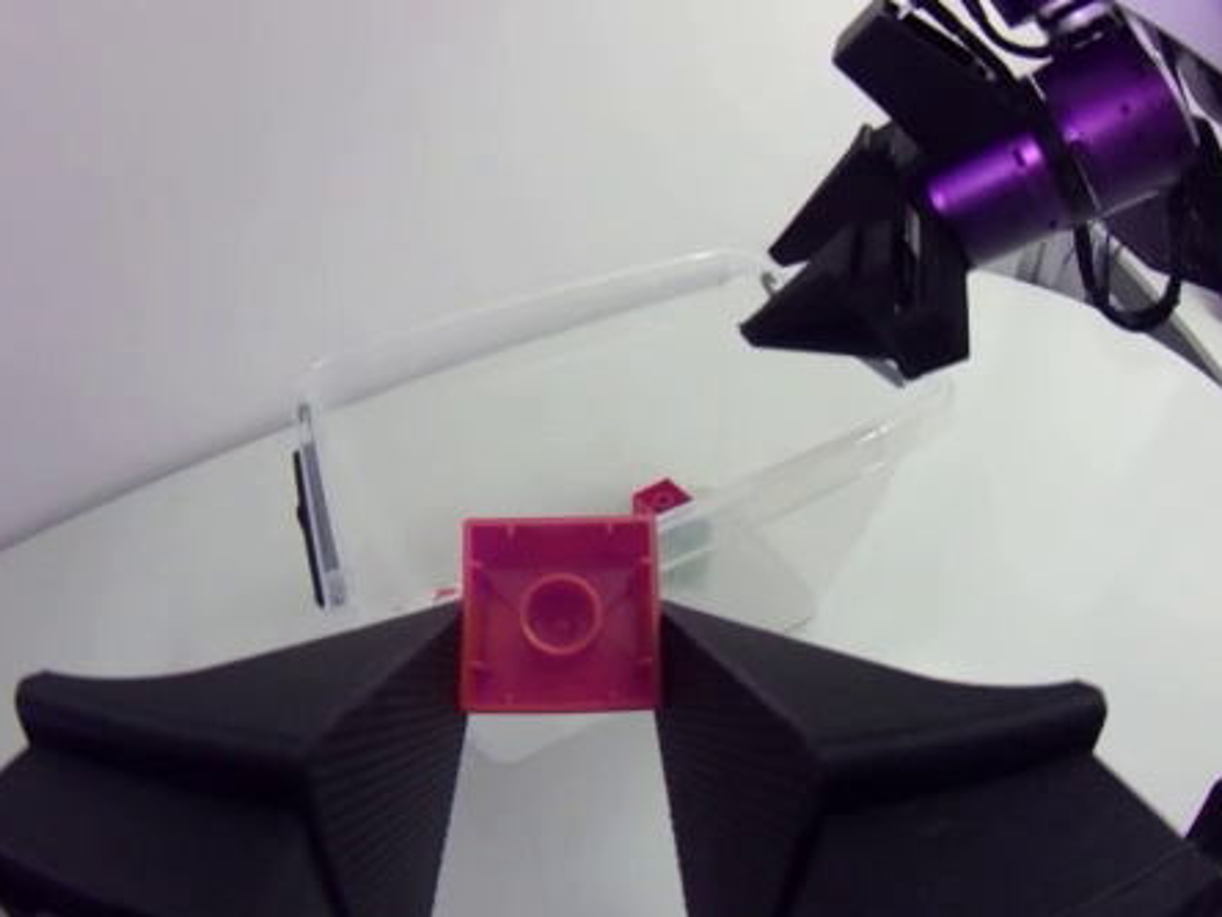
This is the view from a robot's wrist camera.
Prompt: Let's figure out how wide the red duplo brick is.
Response: 32mm

